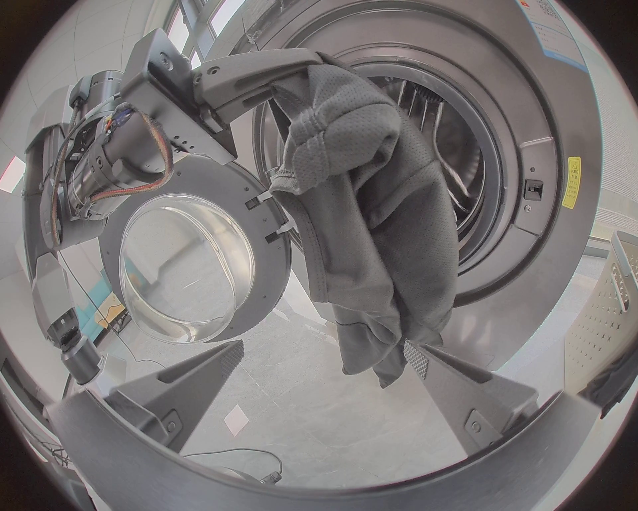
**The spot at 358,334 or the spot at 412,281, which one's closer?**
spot at 412,281

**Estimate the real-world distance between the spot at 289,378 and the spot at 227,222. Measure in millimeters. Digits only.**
522

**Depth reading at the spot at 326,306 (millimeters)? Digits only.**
542

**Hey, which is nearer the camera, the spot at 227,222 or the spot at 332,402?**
spot at 227,222

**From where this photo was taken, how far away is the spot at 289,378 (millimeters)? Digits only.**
501

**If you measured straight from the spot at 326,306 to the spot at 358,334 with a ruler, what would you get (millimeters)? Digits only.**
336

